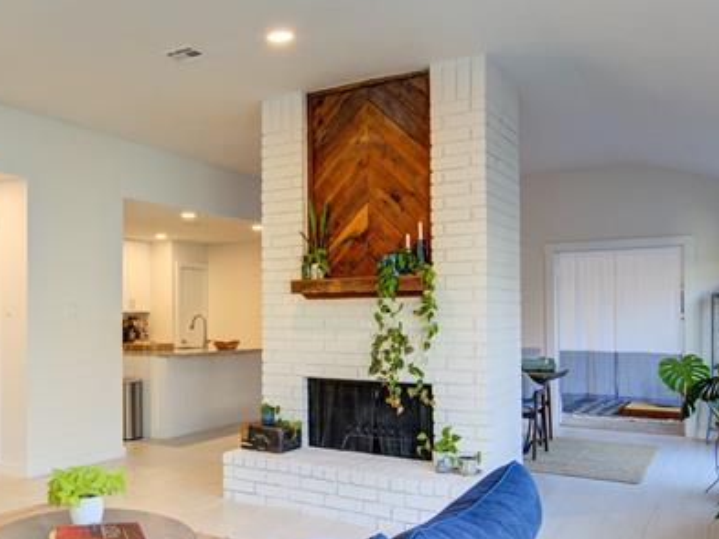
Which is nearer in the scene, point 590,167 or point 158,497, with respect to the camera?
point 158,497

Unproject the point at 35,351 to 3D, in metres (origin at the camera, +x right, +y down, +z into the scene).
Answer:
(-2.46, 0.63, 5.35)

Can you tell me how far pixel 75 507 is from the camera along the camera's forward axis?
286 cm

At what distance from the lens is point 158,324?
8996 mm

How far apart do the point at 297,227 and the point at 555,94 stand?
6.27 ft

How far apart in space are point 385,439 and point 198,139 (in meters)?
3.00

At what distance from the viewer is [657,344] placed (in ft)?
29.4

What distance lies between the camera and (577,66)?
4919 mm

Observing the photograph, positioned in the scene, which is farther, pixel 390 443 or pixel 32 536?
pixel 390 443

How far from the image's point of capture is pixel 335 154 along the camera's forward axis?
5.29 m

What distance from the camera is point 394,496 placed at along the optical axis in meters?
4.59

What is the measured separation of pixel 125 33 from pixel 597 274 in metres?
6.62

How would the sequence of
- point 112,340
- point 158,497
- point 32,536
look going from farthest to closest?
1. point 112,340
2. point 158,497
3. point 32,536

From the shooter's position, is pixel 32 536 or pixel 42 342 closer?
pixel 32 536

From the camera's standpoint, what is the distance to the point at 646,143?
290 inches

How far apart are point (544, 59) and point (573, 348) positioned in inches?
204

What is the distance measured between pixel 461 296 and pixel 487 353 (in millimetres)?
365

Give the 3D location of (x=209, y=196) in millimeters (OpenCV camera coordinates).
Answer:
(-1520, -717, 7389)

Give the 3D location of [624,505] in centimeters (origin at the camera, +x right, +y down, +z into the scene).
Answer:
(163, 155, 545)

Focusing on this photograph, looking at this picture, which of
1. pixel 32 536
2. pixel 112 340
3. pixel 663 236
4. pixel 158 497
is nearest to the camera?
pixel 32 536

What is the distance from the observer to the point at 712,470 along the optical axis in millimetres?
6760

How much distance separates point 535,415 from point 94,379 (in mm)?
3844

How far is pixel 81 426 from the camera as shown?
579 cm
